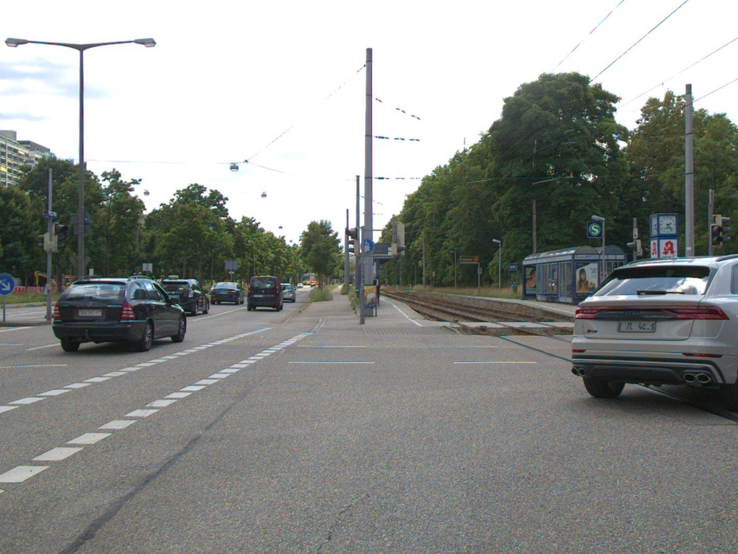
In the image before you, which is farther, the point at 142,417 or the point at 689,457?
the point at 142,417

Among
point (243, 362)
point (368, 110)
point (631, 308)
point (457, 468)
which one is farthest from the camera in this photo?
point (368, 110)

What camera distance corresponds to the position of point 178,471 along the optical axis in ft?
21.4

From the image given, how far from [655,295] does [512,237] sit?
6594 centimetres

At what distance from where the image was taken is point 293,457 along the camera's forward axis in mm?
6944

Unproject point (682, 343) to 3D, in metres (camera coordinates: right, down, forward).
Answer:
(3.26, 0.65, 8.59)

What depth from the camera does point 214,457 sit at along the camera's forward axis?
694 cm

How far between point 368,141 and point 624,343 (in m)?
26.9

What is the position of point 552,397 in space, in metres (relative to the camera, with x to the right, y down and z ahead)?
(2.28, 1.42, 10.32)

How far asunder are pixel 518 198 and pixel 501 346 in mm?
55631

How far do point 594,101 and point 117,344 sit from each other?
214ft

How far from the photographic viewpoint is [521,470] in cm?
647

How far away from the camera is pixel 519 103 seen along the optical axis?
73024mm

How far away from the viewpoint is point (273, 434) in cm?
798

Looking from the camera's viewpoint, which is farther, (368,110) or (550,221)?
(550,221)

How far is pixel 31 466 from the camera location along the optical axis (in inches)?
263

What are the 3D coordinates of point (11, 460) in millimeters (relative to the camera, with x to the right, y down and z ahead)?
(-2891, 1416, 6831)

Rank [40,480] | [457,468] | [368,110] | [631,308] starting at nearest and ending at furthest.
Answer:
[40,480], [457,468], [631,308], [368,110]

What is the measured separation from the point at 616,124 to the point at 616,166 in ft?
11.8

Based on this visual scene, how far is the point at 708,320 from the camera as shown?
8546 millimetres

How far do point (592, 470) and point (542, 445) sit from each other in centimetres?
103

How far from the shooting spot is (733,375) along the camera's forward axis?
8.52m

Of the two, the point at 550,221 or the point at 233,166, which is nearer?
the point at 233,166
